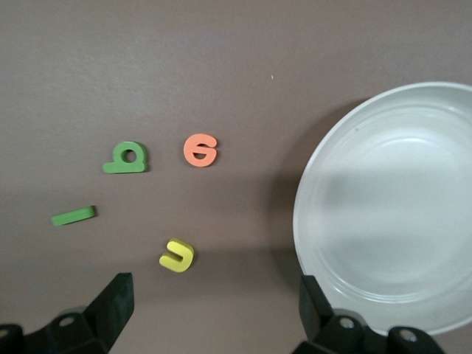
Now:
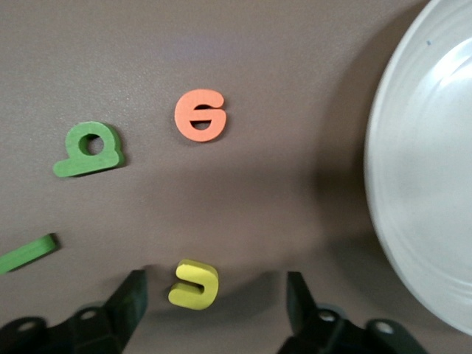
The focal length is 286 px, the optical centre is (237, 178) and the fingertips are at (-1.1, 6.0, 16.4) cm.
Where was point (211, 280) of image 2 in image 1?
[188, 254]
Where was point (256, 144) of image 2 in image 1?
[233, 173]
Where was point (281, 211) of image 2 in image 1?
[242, 217]
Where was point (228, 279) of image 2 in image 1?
[201, 256]
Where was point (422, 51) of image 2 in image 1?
[351, 134]
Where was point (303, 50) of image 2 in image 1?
[275, 118]
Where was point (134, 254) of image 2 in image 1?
[143, 228]
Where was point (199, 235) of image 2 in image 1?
[186, 224]
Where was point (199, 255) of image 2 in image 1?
[184, 237]
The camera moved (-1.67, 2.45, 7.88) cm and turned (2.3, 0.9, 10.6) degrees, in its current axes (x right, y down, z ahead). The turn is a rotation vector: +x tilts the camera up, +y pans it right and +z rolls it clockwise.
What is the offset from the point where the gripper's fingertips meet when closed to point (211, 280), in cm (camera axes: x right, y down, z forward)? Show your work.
In image 1: (188, 254)
Lens distortion: small, but the shift is too small to rely on once the turn is undone
Estimated depth ≈ 15.0 cm
Right of the camera = (x − centre x) × depth / focal length = (211 − 237) × 15.0 / 286 = -1.4 cm
Down from the camera = (y − centre y) × depth / focal length = (280 − 178) × 15.0 / 286 = 5.3 cm
Offset = (right, down, depth) − fingertips = (-1.4, 5.3, 15.0) − (-1.1, 6.0, 16.4) = (-0.3, -0.7, -1.4) cm
Between the fingers? yes
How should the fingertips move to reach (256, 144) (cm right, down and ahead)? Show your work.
In image 1: (233, 173)
Lens distortion: small
Corrected for the turn = (233, 173) rotated by (-2.3, -0.9, -10.6) degrees = (229, 186)
Shift in y = 186 − 144 = 42 px
Pixels from centre = 186 − 178 = 8 px
Depth = (focal length × move down − pixels from centre × move ahead) / shift = (286 × 2.45 − 8 × 7.88) / 42 = (700.7 − 63.04) / 42 = 637.66 / 42 = 15.2 cm
Right of the camera = (x − centre x) × depth / focal length = (256 − 237) × 15.2 / 286 = 1.0 cm
Down from the camera = (y − centre y) × depth / focal length = (144 − 178) × 15.2 / 286 = -1.8 cm
Offset = (right, down, depth) − fingertips = (1.0, -1.8, 15.2) − (-1.1, 6.0, 16.4) = (2.1, -7.8, -1.2) cm
Between the fingers? no
